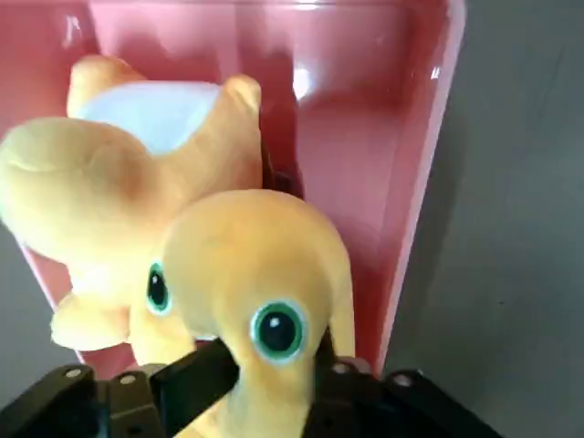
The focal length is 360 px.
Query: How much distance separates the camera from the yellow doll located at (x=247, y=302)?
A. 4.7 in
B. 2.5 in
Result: A. 4.7 in
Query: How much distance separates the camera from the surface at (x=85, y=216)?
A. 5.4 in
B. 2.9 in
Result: A. 5.4 in
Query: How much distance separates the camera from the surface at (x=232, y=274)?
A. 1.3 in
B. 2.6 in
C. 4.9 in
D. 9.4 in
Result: C. 4.9 in
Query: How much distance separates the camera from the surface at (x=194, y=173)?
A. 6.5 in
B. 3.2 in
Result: A. 6.5 in
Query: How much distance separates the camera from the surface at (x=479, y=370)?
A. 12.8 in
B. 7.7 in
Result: A. 12.8 in
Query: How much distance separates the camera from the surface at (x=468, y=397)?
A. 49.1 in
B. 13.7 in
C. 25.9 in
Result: B. 13.7 in
